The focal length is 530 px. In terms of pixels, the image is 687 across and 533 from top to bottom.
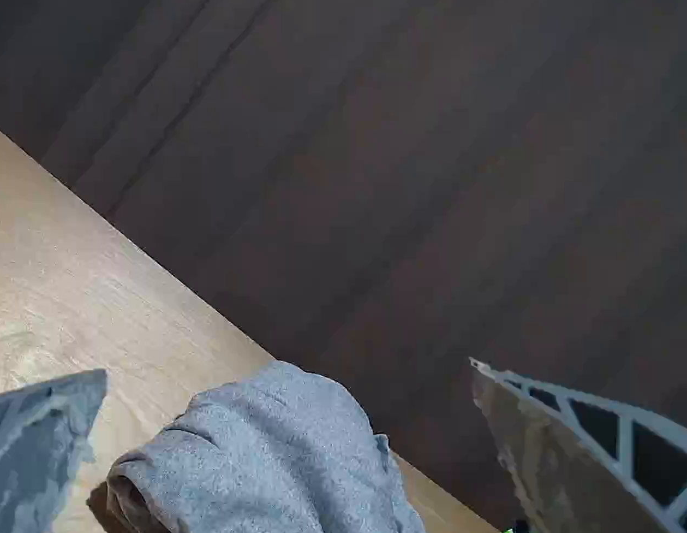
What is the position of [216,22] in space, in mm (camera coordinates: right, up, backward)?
(-210, 409, -842)

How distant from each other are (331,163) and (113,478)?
75.8 centimetres

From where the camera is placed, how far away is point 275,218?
0.947 metres

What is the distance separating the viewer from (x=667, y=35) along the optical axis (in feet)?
2.802

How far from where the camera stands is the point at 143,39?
2.774 feet

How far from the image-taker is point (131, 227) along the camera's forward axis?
3.109ft

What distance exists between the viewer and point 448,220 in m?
0.948

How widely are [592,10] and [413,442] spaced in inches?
33.68

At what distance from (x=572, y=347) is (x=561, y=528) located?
0.996 m

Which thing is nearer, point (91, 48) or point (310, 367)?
point (91, 48)

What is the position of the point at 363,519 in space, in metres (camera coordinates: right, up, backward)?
(0.011, -0.131, -0.275)

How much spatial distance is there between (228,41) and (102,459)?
773 mm

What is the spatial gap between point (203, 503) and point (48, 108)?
0.898m

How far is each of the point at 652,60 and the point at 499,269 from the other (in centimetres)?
44.5

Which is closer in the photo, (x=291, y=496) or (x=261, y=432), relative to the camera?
(x=291, y=496)

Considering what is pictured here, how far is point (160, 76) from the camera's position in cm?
86.6

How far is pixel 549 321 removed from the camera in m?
0.986

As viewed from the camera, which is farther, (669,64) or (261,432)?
(669,64)

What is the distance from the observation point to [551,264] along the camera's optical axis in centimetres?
95.8

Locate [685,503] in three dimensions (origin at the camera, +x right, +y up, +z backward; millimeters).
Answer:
(46, -32, -68)

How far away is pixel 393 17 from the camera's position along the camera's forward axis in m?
0.850

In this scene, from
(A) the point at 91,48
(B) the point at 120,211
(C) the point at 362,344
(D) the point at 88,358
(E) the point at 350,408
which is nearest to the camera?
(D) the point at 88,358

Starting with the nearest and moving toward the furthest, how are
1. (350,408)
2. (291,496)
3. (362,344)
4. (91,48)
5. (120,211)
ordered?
(291,496)
(350,408)
(91,48)
(120,211)
(362,344)
